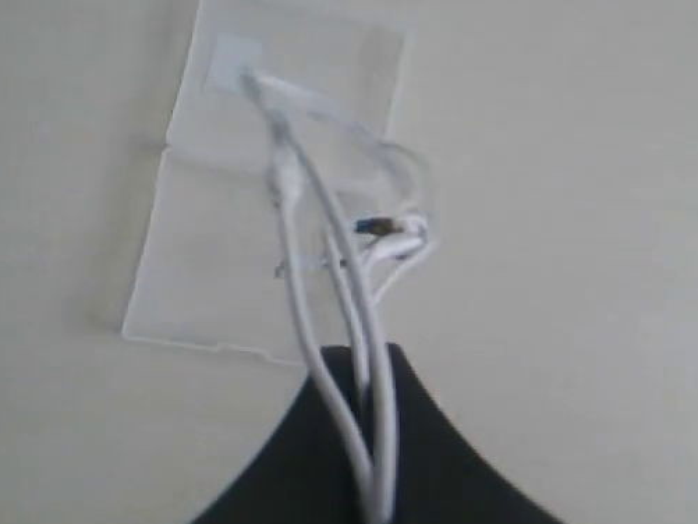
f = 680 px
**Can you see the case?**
Yes.

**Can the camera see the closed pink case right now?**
No.

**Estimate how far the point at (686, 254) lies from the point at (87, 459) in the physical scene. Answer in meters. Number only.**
0.316

